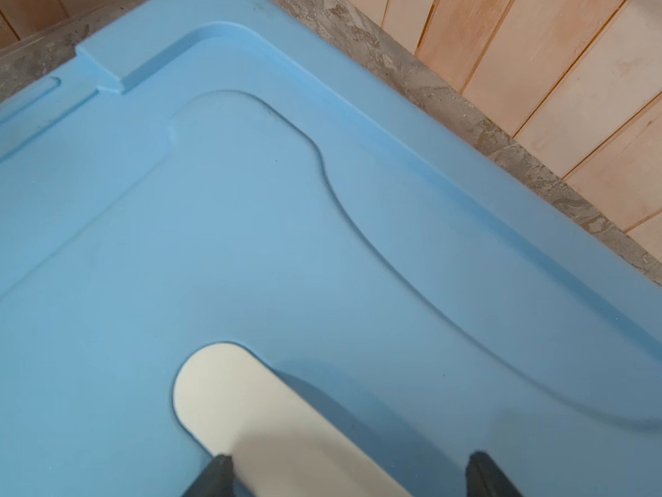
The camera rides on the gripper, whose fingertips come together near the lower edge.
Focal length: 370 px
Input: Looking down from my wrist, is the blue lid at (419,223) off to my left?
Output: no
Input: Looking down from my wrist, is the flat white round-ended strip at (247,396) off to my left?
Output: yes
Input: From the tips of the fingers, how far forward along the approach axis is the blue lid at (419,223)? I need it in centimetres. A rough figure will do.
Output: Close to 6 centimetres.
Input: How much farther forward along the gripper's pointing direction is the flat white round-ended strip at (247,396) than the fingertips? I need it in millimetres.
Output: 15 millimetres from the fingertips.
